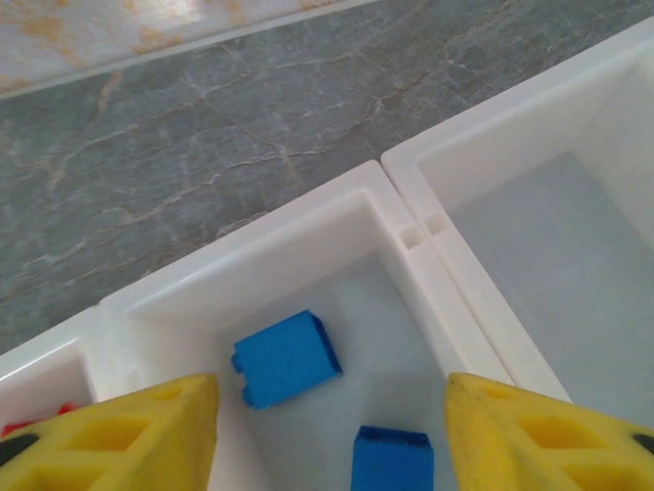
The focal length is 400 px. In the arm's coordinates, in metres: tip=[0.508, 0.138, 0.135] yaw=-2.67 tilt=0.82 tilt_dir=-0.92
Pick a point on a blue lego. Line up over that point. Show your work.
Blue lego: at (287, 358)
Going straight down, the gripper lands at: (376, 390)
Offset right in the picture ≈ -0.036 m
Offset up in the picture ≈ 0.014 m
Picture right, in the arm's axes = (cos(yaw), sin(yaw)) = (cos(-2.67), sin(-2.67)) = (-0.891, -0.454)
Picture up, in the arm's axes = (-sin(yaw), cos(yaw)) = (0.454, -0.891)
Move = offset right × picture right + offset up × picture up = -0.036 × (-0.891, -0.454) + 0.014 × (0.454, -0.891) = (0.038, 0.004) m
Target = tip + move = (0.508, 0.138) + (0.038, 0.004) = (0.546, 0.142) m
Distance to move = √(0.038² + 0.004²) = 0.038 m
Lined up already (within 0.02 m)? 0.038 ≥ 0.02, so no
